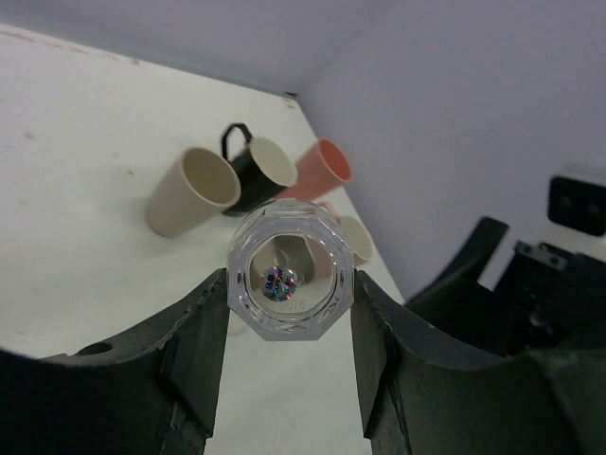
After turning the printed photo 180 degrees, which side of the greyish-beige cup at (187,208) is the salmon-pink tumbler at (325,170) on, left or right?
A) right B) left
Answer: B
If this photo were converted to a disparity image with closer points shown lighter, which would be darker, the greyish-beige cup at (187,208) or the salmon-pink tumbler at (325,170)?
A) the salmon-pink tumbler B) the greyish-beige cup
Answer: A
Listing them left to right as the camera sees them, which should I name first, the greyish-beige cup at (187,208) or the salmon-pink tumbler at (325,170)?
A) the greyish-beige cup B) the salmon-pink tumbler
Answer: A
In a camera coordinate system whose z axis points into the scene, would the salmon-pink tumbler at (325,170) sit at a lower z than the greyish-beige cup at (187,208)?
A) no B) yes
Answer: A
